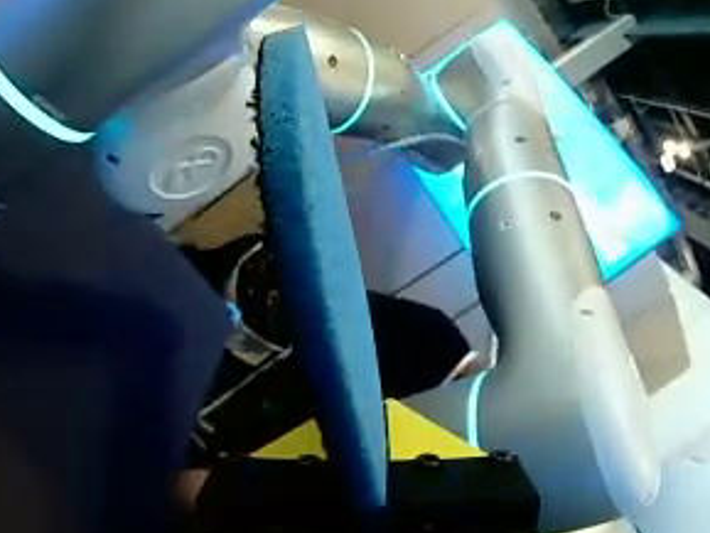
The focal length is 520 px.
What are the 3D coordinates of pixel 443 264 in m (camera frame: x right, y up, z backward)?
(0.369, 0.007, -2.156)

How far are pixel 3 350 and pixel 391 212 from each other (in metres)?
1.729

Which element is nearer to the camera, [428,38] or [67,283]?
[67,283]

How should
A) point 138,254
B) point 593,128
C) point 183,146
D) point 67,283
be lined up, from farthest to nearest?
point 593,128 > point 138,254 > point 67,283 > point 183,146

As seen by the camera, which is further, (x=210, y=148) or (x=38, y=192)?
(x=38, y=192)

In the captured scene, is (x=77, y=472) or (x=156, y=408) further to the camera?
(x=156, y=408)

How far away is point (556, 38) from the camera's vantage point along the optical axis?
5.829 m

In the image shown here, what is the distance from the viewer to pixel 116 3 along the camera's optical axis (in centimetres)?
12.4

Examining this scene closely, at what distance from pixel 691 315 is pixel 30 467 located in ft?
11.308

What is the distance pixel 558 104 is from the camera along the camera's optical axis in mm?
1625

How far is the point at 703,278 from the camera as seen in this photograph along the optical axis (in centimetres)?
616.8

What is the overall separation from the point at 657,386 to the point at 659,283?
754mm

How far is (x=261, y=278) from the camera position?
1675mm

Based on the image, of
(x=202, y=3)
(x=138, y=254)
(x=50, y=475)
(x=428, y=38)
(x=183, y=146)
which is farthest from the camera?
(x=428, y=38)

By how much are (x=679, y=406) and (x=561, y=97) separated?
1.901 metres

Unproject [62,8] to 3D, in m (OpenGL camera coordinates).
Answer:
(-0.085, 0.071, -0.118)

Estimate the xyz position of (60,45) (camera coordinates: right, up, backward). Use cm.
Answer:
(-8.9, 6.2, -12.6)

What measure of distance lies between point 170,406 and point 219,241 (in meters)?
1.521

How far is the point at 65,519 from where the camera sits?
18.22 inches

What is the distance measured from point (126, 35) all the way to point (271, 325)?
160.6cm

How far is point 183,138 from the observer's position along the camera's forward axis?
0.226 meters

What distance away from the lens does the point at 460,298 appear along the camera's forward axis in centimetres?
218.1

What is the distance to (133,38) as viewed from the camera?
5.33 inches
